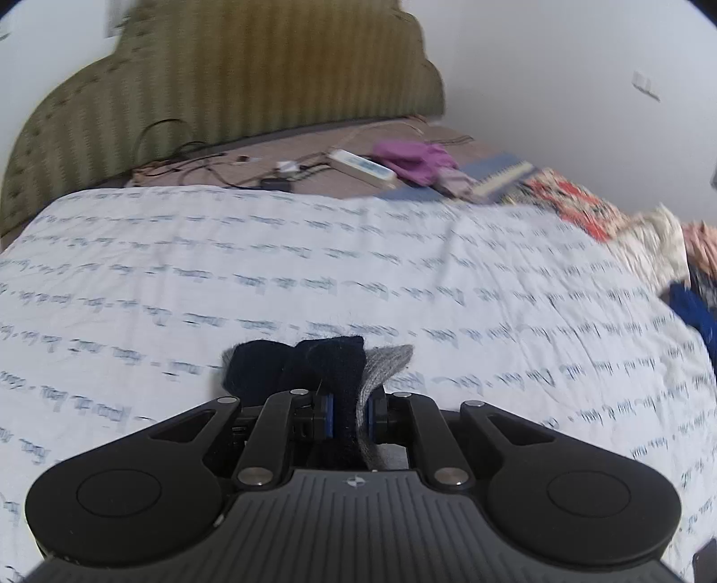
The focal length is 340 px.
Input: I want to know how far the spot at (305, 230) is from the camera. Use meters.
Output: 0.477
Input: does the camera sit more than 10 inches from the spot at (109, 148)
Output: Yes
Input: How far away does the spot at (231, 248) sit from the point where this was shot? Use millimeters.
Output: 426
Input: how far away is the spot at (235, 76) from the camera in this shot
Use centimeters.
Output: 76.4
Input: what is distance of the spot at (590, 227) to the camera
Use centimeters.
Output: 78.3
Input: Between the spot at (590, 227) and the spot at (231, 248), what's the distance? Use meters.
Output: 0.941
